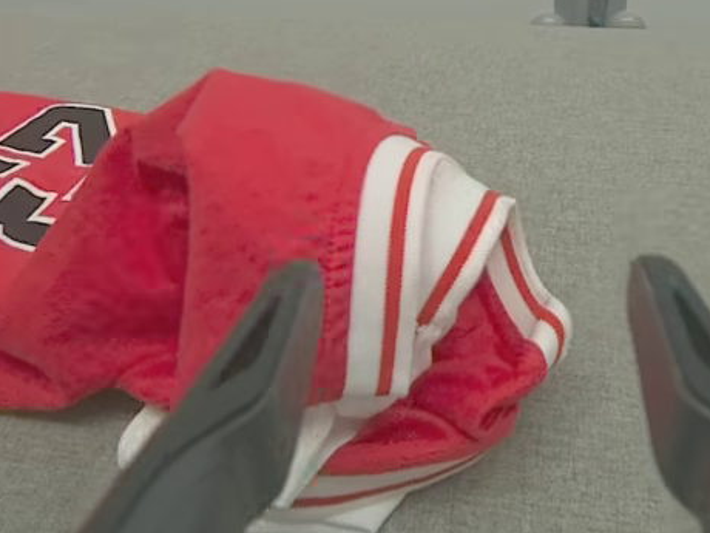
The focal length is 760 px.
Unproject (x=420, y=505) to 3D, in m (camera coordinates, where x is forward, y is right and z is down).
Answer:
(0.216, 0.019, 0.067)

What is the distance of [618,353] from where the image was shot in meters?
0.239

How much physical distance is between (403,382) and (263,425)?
10.0cm

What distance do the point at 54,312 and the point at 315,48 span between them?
0.250 m

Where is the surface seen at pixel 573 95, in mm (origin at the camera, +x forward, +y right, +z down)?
(360, 107, -84)

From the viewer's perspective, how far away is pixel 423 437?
0.648 feet

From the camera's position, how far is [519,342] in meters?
0.198

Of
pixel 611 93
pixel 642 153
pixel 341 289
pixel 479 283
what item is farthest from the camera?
pixel 611 93

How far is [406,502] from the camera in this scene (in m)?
0.218

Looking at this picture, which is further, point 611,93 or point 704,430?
point 611,93

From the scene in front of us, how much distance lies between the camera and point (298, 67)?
41.2 cm

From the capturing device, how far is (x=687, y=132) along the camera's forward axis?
1.067ft

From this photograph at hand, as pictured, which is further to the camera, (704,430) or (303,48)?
(303,48)

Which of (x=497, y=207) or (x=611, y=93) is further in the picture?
(x=611, y=93)

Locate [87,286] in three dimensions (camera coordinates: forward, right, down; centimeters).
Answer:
(23.0, -7.5, 0.5)

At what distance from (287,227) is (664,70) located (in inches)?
11.32

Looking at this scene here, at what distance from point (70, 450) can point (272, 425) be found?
0.185m

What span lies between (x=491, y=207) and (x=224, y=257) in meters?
0.065

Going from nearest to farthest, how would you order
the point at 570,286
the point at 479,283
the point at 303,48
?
the point at 479,283 < the point at 570,286 < the point at 303,48

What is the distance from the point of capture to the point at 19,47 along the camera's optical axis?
0.479m

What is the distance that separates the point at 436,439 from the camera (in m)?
0.197

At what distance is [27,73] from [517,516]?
0.370 meters

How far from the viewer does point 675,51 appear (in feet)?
1.302
